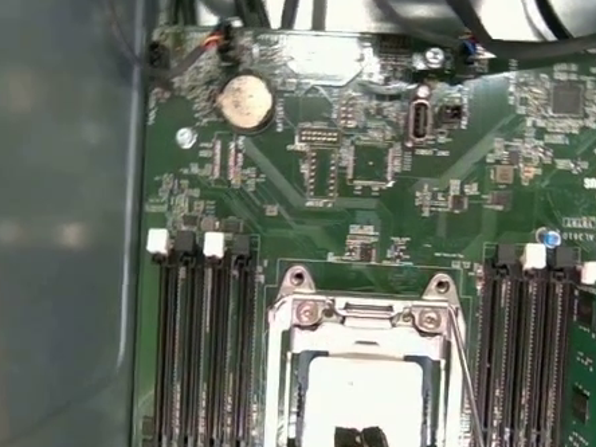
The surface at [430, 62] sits 8 in from the camera.
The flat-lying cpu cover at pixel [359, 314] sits 8 in from the camera.
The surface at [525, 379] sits 8 in from the camera.
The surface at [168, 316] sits 8 in from the camera.
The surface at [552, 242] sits 7 in from the camera.
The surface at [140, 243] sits 8 in from the camera.
